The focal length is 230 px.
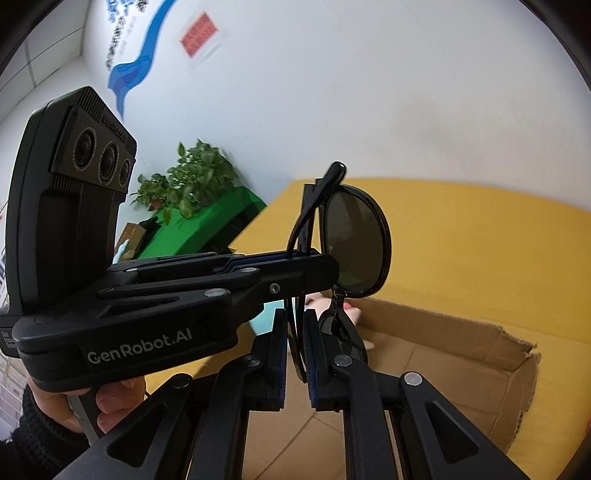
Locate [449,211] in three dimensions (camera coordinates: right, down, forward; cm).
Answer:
(34.3, -7.0, 42.6)

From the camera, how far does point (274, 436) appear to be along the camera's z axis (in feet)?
0.790

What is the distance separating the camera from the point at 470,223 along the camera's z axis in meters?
0.376

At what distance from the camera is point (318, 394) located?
0.063 meters

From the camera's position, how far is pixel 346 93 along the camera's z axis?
0.526m

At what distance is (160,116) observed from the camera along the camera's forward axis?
124.2 centimetres

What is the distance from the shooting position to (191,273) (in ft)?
0.318

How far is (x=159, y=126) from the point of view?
1380 mm

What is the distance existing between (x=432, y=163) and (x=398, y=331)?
46.9 centimetres

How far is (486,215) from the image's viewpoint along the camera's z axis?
36.6 centimetres

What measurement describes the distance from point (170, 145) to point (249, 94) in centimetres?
113.4

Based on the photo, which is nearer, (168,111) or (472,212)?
(472,212)

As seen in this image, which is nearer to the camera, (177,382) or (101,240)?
(177,382)

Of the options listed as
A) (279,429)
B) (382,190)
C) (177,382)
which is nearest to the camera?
(177,382)

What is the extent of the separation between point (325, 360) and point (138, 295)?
7.6cm

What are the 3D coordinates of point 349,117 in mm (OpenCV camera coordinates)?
(156, -356, 584)

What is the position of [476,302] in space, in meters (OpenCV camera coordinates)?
(0.286, 0.092, 0.266)

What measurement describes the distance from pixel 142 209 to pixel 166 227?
840 millimetres

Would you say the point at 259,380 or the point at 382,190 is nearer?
the point at 259,380

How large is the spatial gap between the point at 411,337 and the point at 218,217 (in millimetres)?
945

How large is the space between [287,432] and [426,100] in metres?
0.705

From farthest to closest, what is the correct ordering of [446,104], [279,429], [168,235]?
[168,235], [446,104], [279,429]

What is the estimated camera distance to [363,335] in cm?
31.5
